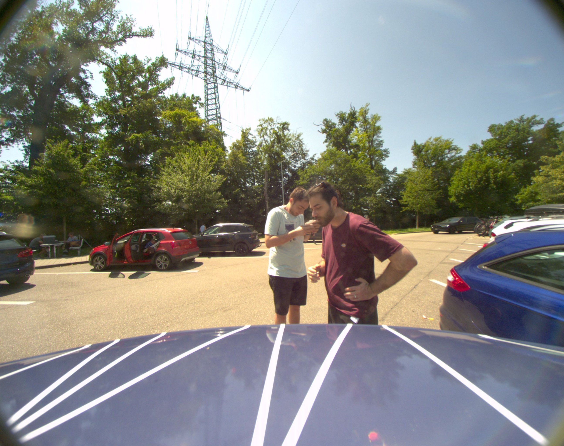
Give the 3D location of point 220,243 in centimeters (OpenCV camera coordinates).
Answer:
(-299, 88, 952)

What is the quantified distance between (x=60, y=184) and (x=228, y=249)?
10.9 m

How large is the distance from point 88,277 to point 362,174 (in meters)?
33.0

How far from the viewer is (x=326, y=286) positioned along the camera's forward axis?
4.30ft

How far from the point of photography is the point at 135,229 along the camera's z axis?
67.3 feet

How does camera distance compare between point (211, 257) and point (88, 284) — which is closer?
point (88, 284)

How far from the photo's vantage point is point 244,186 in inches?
1020

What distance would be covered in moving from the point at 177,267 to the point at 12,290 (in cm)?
417

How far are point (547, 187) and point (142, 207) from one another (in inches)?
1374

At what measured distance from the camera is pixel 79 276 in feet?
23.1

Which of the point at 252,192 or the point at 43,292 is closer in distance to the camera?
the point at 43,292

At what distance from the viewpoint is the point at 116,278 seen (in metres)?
6.57

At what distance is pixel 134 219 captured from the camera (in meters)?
19.7

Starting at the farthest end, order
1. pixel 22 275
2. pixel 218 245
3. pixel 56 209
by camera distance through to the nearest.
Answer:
1. pixel 56 209
2. pixel 218 245
3. pixel 22 275

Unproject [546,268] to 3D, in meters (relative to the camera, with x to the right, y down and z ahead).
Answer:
(1.73, 0.28, 1.30)

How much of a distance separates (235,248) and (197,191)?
8.44 m

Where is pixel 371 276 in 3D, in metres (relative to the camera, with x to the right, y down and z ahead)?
(0.48, 0.28, 1.07)

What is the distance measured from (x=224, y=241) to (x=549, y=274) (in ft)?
30.9

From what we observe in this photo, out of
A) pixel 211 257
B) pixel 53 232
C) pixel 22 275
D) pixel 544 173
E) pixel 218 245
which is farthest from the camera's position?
pixel 53 232

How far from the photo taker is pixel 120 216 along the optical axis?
19.0 m

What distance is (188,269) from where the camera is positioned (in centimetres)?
761

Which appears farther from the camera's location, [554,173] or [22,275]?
[554,173]

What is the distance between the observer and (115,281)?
6.29 meters
